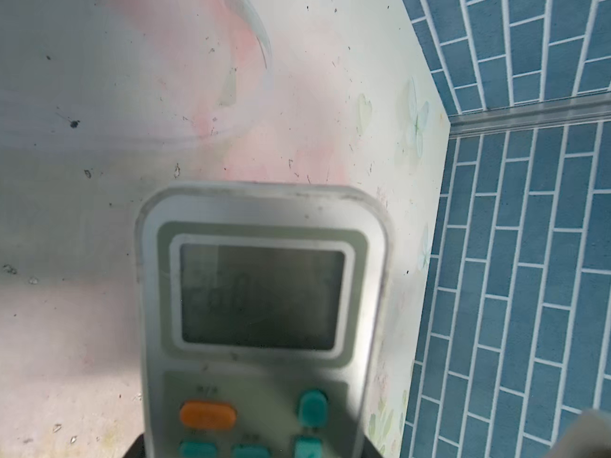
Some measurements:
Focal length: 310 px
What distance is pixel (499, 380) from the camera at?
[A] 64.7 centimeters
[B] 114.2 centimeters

A

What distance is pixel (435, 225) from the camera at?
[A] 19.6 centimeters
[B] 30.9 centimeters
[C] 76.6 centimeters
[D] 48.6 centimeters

C

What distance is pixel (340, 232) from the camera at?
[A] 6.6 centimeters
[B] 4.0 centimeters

A

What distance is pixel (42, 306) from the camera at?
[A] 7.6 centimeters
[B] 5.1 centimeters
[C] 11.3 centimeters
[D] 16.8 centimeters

C

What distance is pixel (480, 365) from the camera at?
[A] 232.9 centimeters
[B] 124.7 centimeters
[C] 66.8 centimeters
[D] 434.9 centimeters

C

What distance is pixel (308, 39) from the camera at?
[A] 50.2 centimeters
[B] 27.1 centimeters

B

